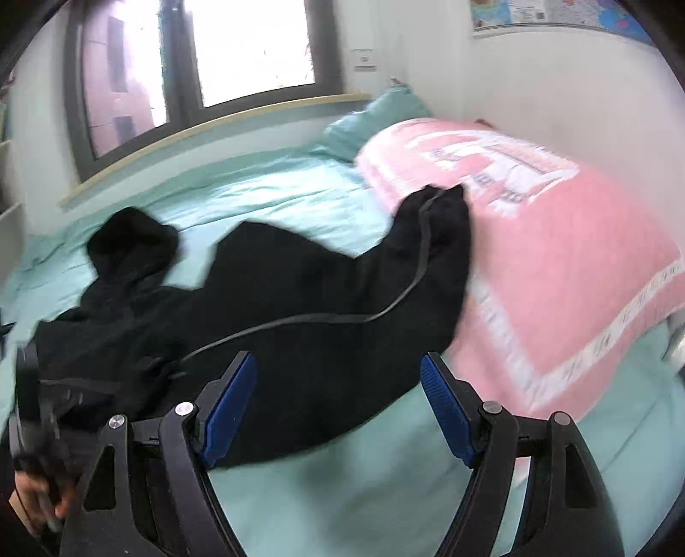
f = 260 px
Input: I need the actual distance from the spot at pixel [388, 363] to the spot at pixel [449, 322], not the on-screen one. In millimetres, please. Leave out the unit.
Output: 76
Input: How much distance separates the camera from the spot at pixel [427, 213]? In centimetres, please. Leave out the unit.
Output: 30.5
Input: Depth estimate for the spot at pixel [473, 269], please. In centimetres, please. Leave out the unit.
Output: 25.6
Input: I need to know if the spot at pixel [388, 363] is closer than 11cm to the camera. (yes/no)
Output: No
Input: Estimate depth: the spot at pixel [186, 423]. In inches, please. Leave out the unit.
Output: 2.4
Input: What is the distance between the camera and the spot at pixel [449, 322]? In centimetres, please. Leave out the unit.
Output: 25.2
